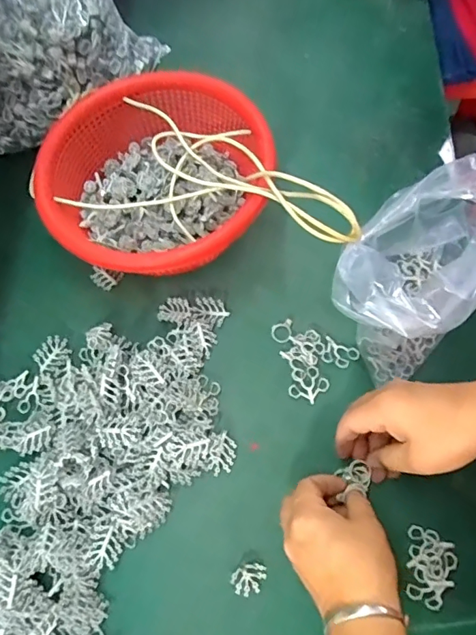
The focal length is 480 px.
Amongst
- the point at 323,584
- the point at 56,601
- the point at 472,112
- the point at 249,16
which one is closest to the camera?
the point at 323,584

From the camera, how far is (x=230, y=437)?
1.422 feet

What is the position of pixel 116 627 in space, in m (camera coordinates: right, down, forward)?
(-0.096, 0.247, 0.380)

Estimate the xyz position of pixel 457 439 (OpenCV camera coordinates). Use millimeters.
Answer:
(154, 85, 335)

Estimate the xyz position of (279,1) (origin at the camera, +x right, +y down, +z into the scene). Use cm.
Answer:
(5.7, -42.7, 64.5)

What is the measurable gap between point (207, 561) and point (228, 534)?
0.088ft

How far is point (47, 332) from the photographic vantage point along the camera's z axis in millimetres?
486

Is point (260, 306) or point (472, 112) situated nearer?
point (260, 306)

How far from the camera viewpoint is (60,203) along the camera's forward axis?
46.5 centimetres

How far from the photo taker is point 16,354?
0.480 metres

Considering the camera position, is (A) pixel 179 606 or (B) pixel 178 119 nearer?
(A) pixel 179 606

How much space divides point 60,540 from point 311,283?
0.320 metres

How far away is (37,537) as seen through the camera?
0.395m

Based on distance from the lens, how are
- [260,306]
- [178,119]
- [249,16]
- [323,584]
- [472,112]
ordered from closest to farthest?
1. [323,584]
2. [260,306]
3. [178,119]
4. [249,16]
5. [472,112]

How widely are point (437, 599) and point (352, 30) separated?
0.639 m

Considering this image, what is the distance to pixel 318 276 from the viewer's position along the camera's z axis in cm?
47.4

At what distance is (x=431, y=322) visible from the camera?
12.89 inches

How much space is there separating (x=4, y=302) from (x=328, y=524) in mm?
392

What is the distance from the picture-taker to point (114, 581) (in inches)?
15.48

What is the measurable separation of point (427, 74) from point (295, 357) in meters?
0.382

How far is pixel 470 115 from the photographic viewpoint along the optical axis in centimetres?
135.2

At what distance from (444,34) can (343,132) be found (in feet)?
1.489

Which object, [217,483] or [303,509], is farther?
[217,483]
